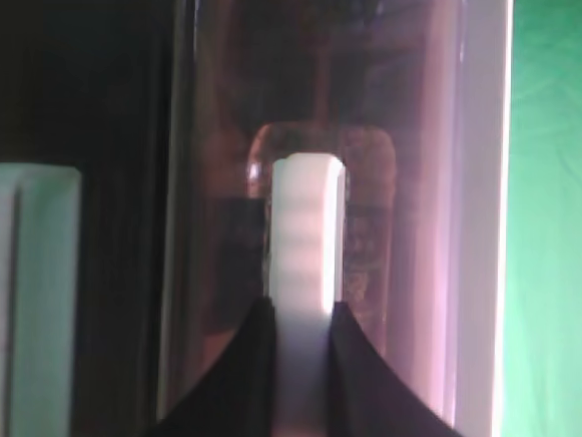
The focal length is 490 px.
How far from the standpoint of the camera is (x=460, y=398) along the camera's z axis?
148 mm

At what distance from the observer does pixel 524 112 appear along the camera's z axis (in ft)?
1.134

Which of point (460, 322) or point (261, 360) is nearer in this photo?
point (261, 360)

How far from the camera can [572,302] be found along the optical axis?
34.1 cm

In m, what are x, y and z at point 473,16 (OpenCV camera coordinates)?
(0.055, -0.061, 0.146)

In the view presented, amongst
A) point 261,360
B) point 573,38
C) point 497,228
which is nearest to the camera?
point 261,360

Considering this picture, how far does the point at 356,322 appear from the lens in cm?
10.5

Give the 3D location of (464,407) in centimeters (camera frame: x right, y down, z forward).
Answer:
(5.1, 5.5, 14.8)

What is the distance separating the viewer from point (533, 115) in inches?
13.57

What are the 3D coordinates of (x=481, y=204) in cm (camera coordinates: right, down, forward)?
(5.6, -0.4, 14.5)

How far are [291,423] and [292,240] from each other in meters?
0.036

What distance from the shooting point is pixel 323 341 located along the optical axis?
0.102 meters

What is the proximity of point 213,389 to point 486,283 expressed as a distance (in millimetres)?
95

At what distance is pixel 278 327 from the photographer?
0.103m

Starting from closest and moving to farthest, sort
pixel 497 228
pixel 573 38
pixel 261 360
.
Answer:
pixel 261 360, pixel 497 228, pixel 573 38

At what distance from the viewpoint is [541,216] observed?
34.3 centimetres

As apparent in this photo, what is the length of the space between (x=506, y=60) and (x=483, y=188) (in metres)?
0.039

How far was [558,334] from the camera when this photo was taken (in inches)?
13.48

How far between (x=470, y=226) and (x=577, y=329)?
25.3cm

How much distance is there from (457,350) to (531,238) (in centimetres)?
23.2

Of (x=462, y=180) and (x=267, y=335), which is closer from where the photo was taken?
(x=267, y=335)

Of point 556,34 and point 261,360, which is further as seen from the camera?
point 556,34

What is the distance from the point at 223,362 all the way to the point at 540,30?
14.05 inches
